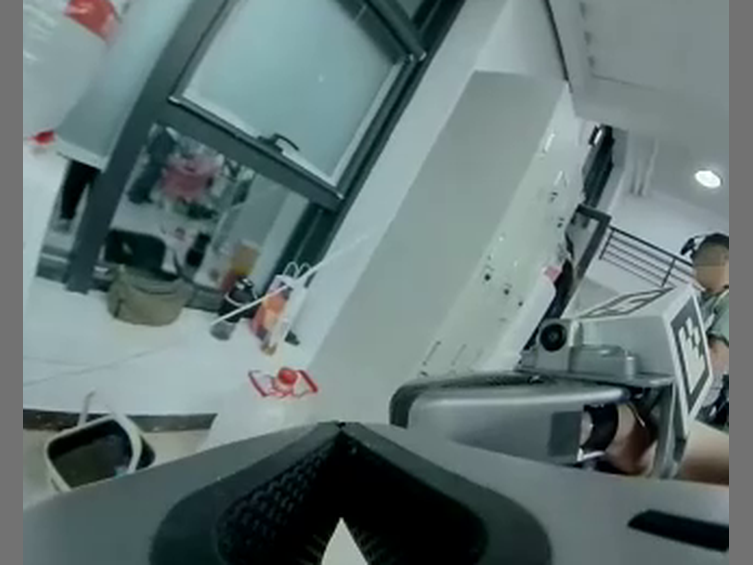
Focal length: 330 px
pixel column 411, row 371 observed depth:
114 cm.
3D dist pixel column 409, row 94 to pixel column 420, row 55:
19 cm.
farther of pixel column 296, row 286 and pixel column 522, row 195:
Pixel column 296, row 286.
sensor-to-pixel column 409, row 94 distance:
135 cm.
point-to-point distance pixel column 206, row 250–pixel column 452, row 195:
106 cm.
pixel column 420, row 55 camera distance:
129 cm.
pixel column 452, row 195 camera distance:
117 cm.
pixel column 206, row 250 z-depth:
133 cm.
